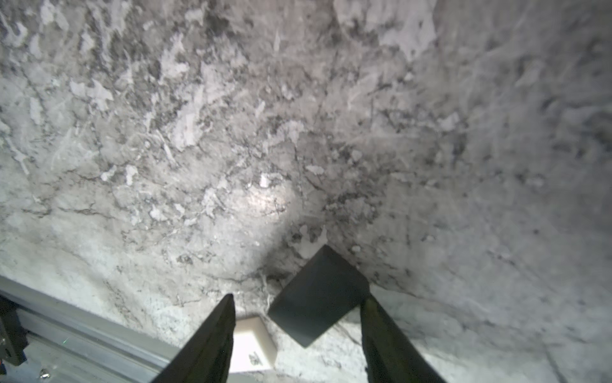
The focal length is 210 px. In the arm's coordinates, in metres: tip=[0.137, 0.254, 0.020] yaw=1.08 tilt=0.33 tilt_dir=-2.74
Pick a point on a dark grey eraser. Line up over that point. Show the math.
Dark grey eraser: pixel (316, 295)
Where the gripper would land: (299, 308)
Error right in the picture: about 0.008 m
Error up in the picture: about 0.009 m
Picture right, in the arm's axes = (cos(yaw), sin(yaw)) = (cos(1.08), sin(1.08)) = (0.471, 0.882)
Picture up, in the arm's axes = (-sin(yaw), cos(yaw)) = (-0.882, 0.471)
Move = error right * picture right + error up * picture up = 0.008 * (0.471, 0.882) + 0.009 * (-0.882, 0.471) = (-0.004, 0.011) m
Target = tip + move = (0.137, 0.254) + (-0.004, 0.011) = (0.133, 0.265) m
Length of the move = sqrt((-0.004)^2 + 0.011^2) = 0.012 m
Already lined up (within 0.02 m)? 0.012 < 0.02, so yes
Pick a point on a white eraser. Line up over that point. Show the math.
White eraser: pixel (254, 345)
Where the gripper would land: (299, 308)
Error right in the picture: about -0.026 m
Error up in the picture: about -0.031 m
Picture right, in the arm's axes = (cos(yaw), sin(yaw)) = (cos(1.08), sin(1.08)) = (0.471, 0.882)
Picture up, in the arm's axes = (-sin(yaw), cos(yaw)) = (-0.882, 0.471)
Move = error right * picture right + error up * picture up = -0.026 * (0.471, 0.882) + (-0.031) * (-0.882, 0.471) = (0.015, -0.038) m
Target = tip + move = (0.137, 0.254) + (0.015, -0.038) = (0.152, 0.216) m
Length of the move = sqrt(0.015^2 + (-0.038)^2) = 0.041 m
Already lined up (within 0.02 m)? 0.041 >= 0.02, so no
